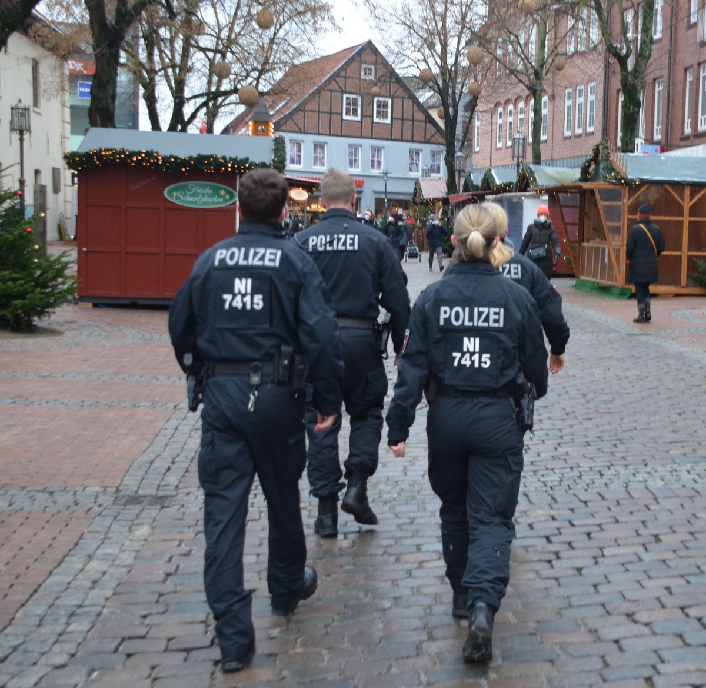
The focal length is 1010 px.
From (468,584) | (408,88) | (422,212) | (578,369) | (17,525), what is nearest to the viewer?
(468,584)

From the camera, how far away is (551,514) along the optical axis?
5.77 metres

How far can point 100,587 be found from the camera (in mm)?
4648

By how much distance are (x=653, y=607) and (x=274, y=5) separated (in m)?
24.1

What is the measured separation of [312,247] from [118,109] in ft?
138

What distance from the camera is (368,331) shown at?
5.33 metres

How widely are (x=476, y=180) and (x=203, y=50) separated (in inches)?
1037

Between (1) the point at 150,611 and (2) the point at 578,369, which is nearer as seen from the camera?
(1) the point at 150,611

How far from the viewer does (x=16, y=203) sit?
1423 cm

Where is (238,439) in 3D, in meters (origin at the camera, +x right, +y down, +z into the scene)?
(-0.43, 0.36, 3.80)

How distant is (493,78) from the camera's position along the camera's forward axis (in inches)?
1481

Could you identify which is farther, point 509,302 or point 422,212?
point 422,212

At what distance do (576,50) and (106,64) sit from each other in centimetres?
2099

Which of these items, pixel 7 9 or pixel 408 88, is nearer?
pixel 7 9

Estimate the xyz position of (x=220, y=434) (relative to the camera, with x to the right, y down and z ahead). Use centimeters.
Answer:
(-49, 34, 379)

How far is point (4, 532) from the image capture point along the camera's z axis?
540cm

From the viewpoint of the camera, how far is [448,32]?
36.3 metres

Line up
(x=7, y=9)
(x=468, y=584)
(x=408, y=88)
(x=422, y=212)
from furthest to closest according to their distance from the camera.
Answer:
(x=408, y=88) → (x=422, y=212) → (x=7, y=9) → (x=468, y=584)

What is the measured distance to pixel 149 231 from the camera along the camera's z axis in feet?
59.5

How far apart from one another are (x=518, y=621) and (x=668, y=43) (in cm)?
3658

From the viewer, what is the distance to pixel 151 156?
57.6 feet

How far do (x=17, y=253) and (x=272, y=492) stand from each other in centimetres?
1096

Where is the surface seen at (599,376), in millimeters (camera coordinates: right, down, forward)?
(2694, 353, 11062)
